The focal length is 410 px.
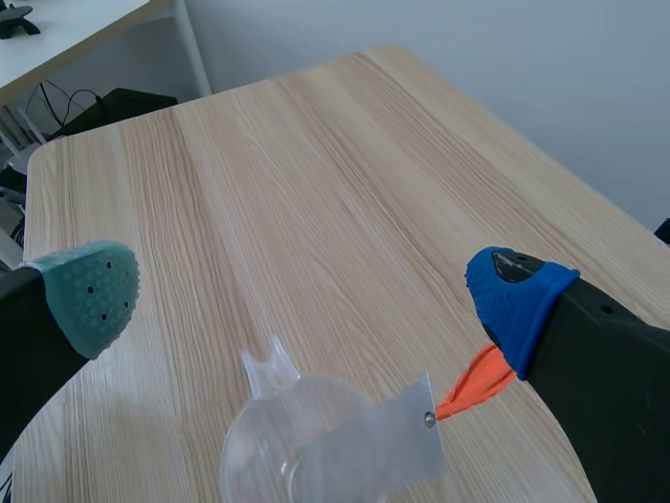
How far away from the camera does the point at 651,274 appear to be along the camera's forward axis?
38.3 centimetres

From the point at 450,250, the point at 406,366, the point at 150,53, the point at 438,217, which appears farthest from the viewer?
the point at 150,53

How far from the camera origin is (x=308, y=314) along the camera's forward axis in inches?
14.78

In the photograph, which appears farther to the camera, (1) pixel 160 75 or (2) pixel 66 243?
(1) pixel 160 75

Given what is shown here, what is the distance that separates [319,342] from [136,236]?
243mm

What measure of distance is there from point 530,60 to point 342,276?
67.6 centimetres

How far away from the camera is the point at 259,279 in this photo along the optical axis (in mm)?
402

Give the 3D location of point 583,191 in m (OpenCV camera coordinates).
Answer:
(0.272, -0.065, 0.456)

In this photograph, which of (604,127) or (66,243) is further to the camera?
(604,127)

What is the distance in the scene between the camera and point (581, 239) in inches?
16.29

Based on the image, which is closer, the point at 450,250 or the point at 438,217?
the point at 450,250

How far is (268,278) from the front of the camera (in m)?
0.403

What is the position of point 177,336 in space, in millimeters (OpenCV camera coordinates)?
(-148, 79, 367)

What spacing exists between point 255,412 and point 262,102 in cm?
44.6

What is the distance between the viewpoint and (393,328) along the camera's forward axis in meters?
0.362

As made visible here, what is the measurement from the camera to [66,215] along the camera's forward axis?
0.471m

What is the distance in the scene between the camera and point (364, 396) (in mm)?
326

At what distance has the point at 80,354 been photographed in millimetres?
93

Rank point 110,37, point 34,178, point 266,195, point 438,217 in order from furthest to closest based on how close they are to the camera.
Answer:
point 110,37 → point 34,178 → point 266,195 → point 438,217

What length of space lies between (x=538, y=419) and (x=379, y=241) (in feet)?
0.695

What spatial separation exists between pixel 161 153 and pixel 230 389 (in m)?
0.345

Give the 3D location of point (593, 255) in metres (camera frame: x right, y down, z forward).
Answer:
(0.248, 0.006, 0.401)

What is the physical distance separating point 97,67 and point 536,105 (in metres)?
1.146
